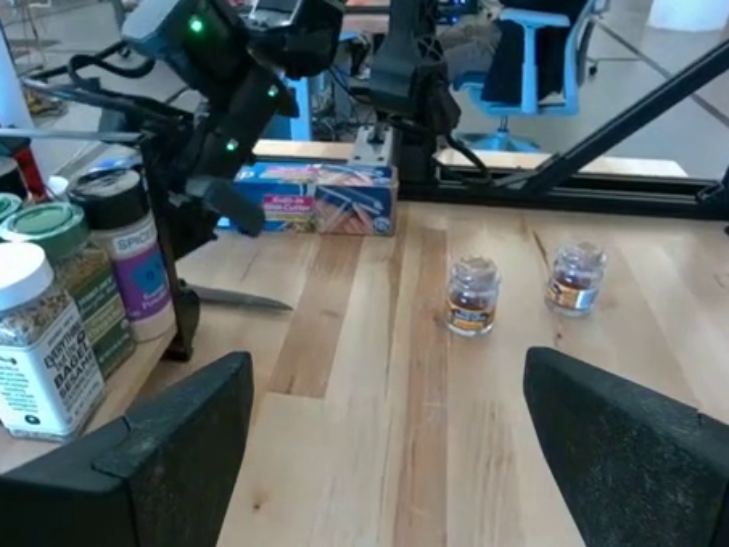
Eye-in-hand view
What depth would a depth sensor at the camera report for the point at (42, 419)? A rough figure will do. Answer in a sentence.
Its depth is about 11 inches.
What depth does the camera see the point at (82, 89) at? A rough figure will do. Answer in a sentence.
The depth is 14 inches.
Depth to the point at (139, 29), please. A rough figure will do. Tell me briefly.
About 14 inches from the camera.
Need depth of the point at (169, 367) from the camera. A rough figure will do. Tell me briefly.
Roughly 16 inches from the viewpoint.
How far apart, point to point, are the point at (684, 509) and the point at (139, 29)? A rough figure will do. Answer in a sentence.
The distance is about 16 inches.
